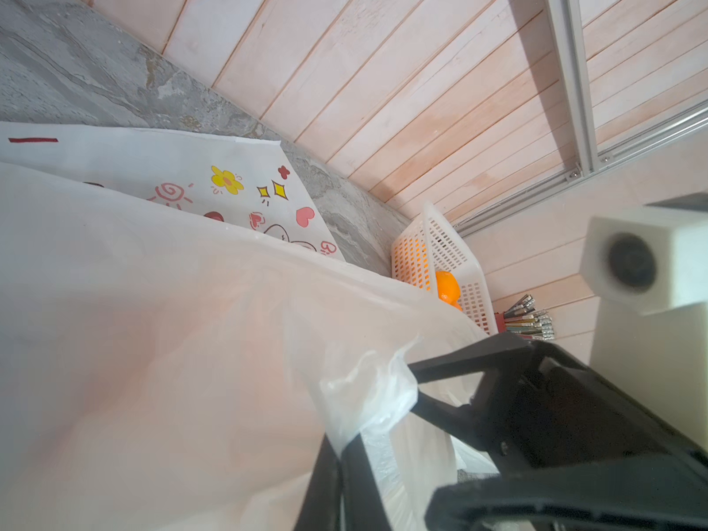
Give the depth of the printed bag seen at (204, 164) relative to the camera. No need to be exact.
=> Its depth is about 325 mm.
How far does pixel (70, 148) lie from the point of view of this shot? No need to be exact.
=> Roughly 233 mm from the viewpoint.
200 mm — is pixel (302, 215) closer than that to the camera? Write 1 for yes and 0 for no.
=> 0
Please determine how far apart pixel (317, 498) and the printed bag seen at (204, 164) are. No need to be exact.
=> My estimate is 340 mm.
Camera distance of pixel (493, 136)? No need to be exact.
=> That's 604 mm.
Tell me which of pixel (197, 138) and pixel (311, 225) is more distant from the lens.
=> The farther one is pixel (311, 225).
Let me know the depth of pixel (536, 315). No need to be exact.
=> Maybe 624 mm.
